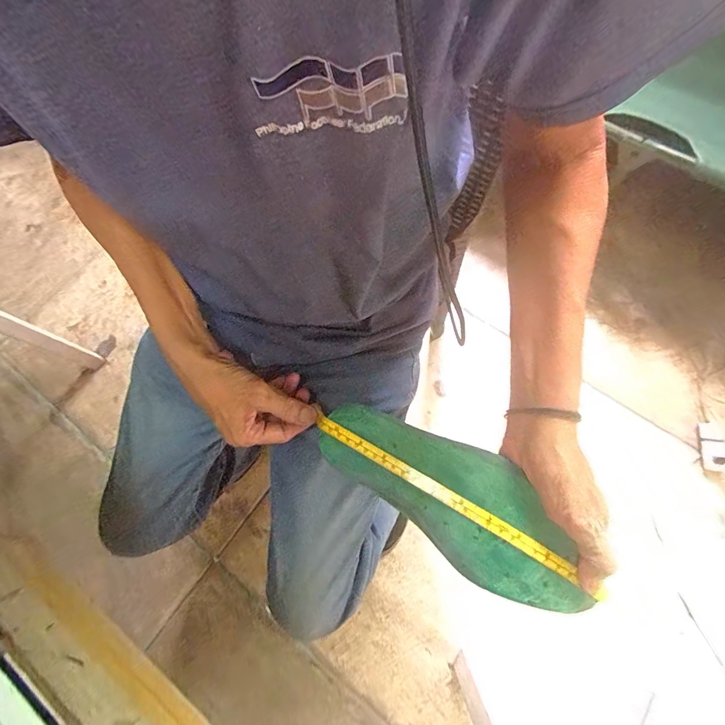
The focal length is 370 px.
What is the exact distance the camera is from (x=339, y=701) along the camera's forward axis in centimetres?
75.2

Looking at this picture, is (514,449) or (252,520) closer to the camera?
(514,449)

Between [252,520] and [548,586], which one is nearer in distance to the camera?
[548,586]

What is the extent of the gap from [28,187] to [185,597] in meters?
1.578

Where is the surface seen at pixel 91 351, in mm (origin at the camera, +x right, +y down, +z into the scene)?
(-760, -31, 1032)

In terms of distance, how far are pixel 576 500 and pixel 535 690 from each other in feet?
2.589

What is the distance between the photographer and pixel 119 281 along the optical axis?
117.8 cm

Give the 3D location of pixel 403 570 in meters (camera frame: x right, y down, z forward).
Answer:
(0.093, 0.470, 0.830)

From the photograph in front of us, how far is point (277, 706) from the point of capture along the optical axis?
0.742 metres

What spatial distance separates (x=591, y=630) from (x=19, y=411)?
62.99 inches

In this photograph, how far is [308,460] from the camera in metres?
0.434

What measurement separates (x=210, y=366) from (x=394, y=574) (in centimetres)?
71.0

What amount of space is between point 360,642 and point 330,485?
1.909 ft

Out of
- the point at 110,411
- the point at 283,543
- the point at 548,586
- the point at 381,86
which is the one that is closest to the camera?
the point at 381,86

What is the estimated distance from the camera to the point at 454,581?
0.818 meters

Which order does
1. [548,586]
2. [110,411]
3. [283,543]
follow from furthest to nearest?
[110,411]
[283,543]
[548,586]

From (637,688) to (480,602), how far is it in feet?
1.118

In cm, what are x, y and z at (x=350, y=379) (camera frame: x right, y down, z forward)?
(-1.4, 1.9, 41.3)

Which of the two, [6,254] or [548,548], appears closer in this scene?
[548,548]

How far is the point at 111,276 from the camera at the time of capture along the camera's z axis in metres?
1.190

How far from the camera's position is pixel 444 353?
3.210 ft

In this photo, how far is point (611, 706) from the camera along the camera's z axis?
75.2 centimetres

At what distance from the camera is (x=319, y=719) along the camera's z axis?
0.733m
